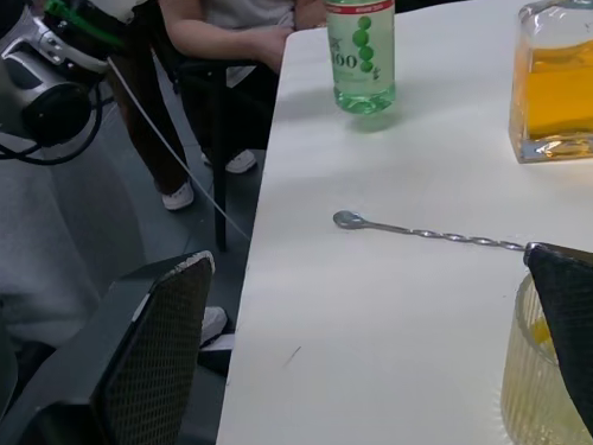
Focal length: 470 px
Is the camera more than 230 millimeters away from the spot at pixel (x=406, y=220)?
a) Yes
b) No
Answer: a
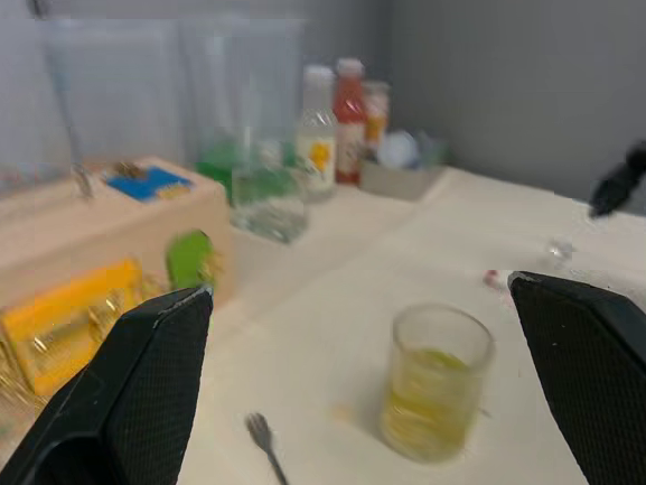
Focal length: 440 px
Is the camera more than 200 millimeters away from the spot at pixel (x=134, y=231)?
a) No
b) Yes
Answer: b
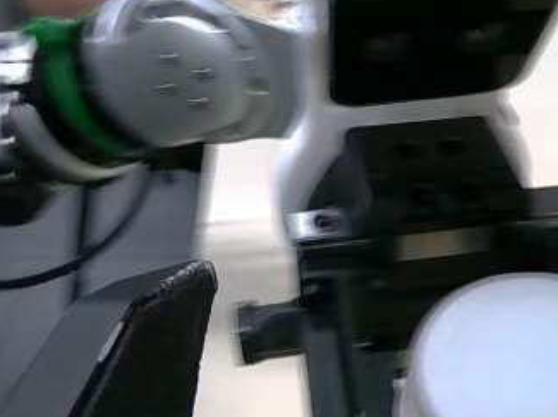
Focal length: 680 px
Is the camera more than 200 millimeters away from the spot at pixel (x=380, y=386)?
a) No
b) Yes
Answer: a
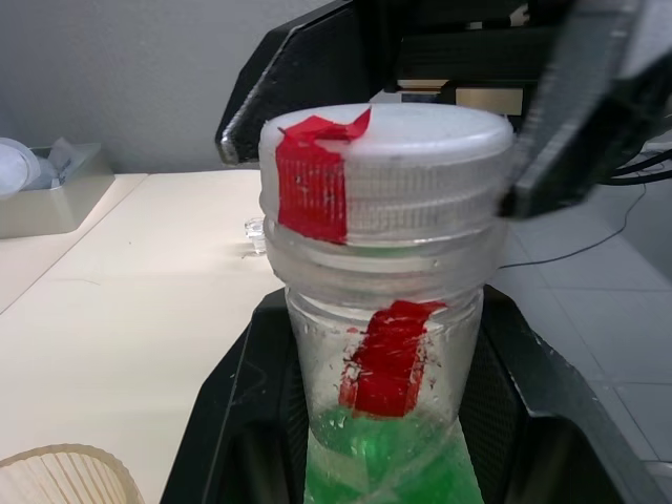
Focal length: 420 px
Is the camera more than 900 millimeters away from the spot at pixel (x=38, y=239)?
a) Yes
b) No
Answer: b
